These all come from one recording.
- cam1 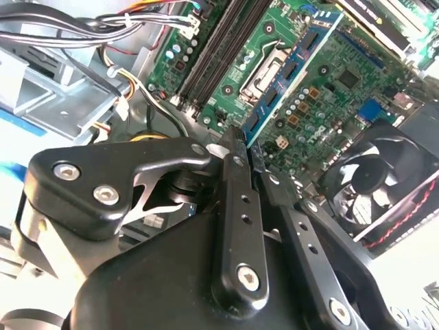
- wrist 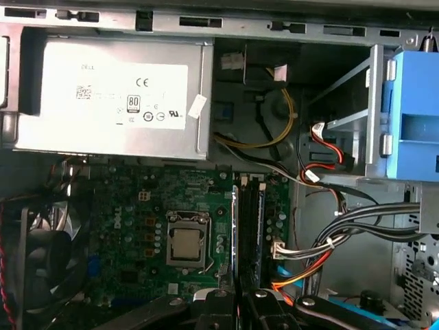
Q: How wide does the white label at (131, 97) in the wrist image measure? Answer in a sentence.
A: To grasp the white label at (131, 97) in the wrist image, the gripper must open about 4.2 centimetres.
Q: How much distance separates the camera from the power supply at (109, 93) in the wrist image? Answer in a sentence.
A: The power supply at (109, 93) in the wrist image sits 18.1 centimetres from the camera.
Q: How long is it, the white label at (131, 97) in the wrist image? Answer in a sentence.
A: Measured along its longest side, the white label at (131, 97) in the wrist image is about 9.6 centimetres.
